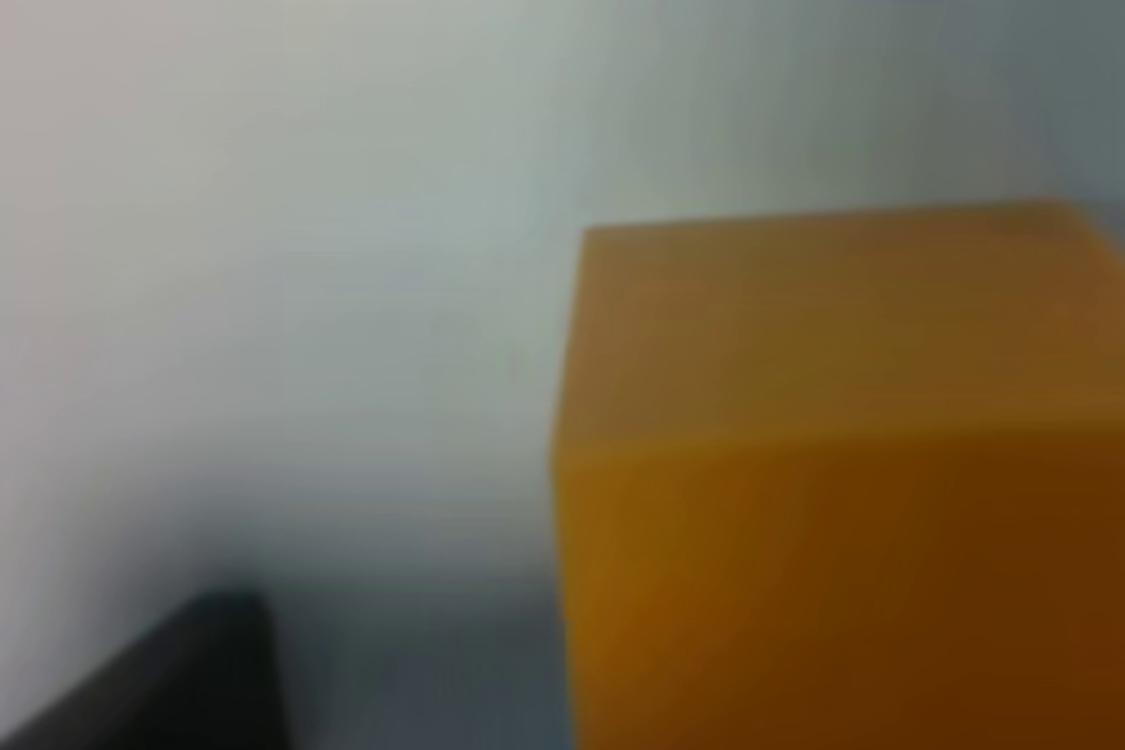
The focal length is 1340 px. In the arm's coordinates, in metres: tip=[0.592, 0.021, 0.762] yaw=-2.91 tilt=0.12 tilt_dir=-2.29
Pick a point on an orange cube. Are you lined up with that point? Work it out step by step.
Orange cube: at (907, 523)
Going straight down, the gripper lands at: (739, 638)
Gap right in the picture ≈ 0.006 m
Gap up in the picture ≈ 0.025 m
Picture right, in the arm's axes = (cos(yaw), sin(yaw)) = (cos(-2.91), sin(-2.91)) = (-0.973, -0.230)
Picture up, in the arm's axes = (-sin(yaw), cos(yaw)) = (0.230, -0.973)
Move = gap right * picture right + gap up * picture up = 0.006 * (-0.973, -0.230) + 0.025 * (0.230, -0.973) = (0.000, -0.026) m
Goal = tip + move = (0.592, 0.021) + (0.000, -0.026) = (0.592, -0.005) m
Length of the move = sqrt(0.000^2 + (-0.026)^2) = 0.026 m
Lined up (within 0.02 m)? 0.026 >= 0.02, so no
